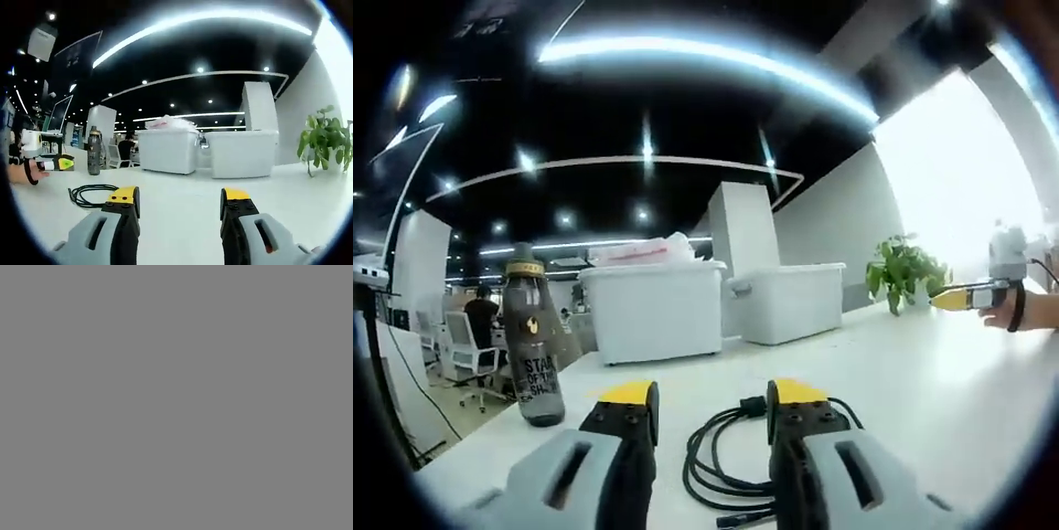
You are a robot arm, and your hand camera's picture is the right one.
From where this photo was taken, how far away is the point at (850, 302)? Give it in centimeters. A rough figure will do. 260 cm
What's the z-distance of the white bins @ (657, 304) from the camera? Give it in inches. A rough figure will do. 24 in
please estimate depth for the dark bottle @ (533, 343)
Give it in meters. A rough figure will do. 0.21 m
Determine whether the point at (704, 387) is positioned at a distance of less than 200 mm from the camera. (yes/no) no
